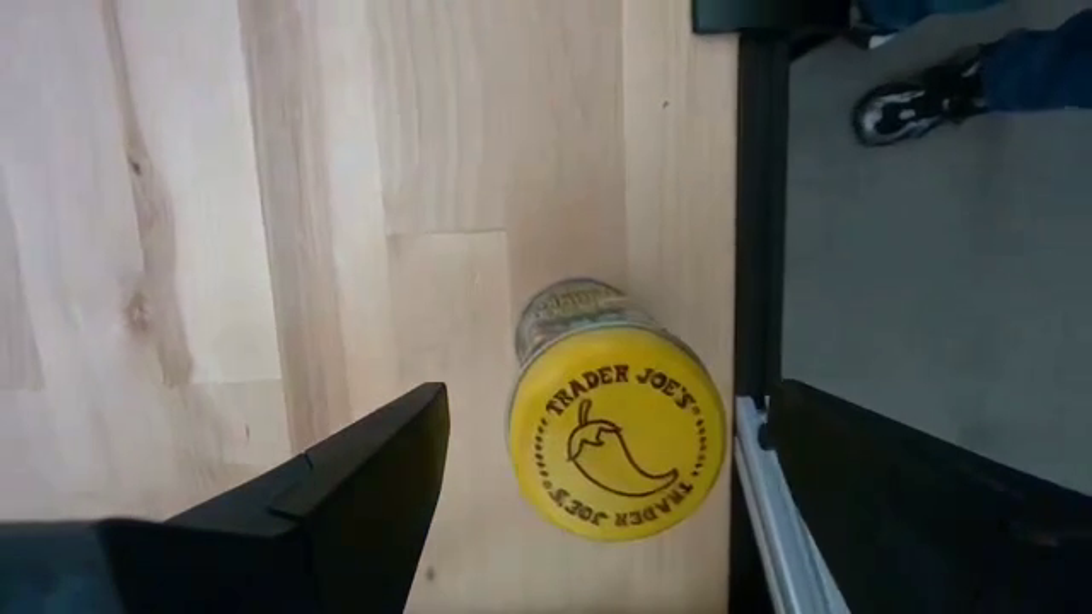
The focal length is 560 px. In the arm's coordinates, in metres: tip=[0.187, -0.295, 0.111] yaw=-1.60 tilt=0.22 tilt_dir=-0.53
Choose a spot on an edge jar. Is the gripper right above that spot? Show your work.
Edge jar: at (615, 451)
Spot straight below the gripper: (596, 399)
Gap right in the image ≈ 0.004 m
Gap up in the image ≈ -0.012 m
Image right, in the arm's axes = (cos(yaw), sin(yaw)) = (cos(-1.60), sin(-1.60)) = (-0.029, -1.000)
Image up, in the arm's axes = (-sin(yaw), cos(yaw)) = (1.000, -0.029)
Move = gap right * image right + gap up * image up = 0.004 * (-0.029, -1.000) + (-0.012) * (1.000, -0.029) = (-0.012, -0.004) m
Goal = tip + move = (0.187, -0.295) + (-0.012, -0.004) = (0.175, -0.299) m
Distance to move = sqrt((-0.012)^2 + (-0.004)^2) = 0.013 m
Lined up (within 0.02 m)? 0.013 < 0.02, so yes
